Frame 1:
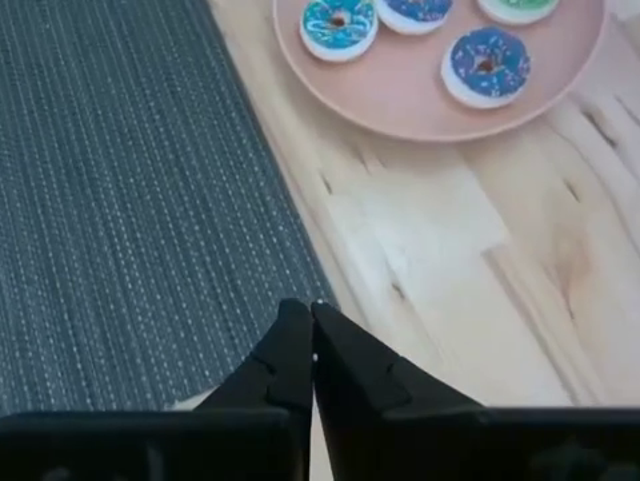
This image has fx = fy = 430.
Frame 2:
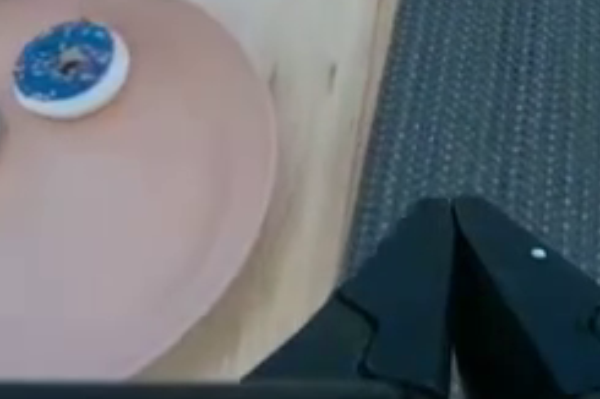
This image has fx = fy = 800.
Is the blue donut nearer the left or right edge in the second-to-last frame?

right

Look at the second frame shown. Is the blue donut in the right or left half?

left

